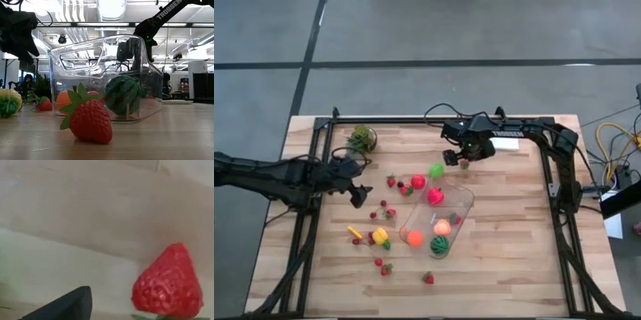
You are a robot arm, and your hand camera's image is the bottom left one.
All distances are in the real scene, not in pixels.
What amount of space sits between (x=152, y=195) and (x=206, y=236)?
1.28 inches

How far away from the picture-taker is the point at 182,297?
3.83 inches

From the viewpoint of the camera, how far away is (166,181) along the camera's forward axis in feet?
0.372

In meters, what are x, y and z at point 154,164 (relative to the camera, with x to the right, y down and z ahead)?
(0.022, -0.034, 0.113)

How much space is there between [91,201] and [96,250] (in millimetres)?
24

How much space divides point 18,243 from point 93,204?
4.4 centimetres

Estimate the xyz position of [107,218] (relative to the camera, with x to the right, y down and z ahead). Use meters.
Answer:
(0.001, -0.010, 0.124)

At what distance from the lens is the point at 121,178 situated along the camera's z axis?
0.118m

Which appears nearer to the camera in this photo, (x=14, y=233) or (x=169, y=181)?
(x=169, y=181)

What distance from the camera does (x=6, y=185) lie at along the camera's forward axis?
0.427 feet

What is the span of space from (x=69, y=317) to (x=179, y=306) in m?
0.042

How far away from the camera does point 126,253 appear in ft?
0.415

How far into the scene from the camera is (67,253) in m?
0.133

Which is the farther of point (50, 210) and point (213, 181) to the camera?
point (50, 210)

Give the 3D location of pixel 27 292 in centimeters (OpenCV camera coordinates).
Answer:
(-4.1, 2.9, 14.4)

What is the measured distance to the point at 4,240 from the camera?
138mm

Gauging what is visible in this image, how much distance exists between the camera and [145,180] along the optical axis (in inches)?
4.54

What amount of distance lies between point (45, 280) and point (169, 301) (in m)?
0.071

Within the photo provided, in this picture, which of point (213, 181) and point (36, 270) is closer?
point (213, 181)

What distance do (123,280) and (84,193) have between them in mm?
47

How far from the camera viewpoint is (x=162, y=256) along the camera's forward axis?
11.3cm
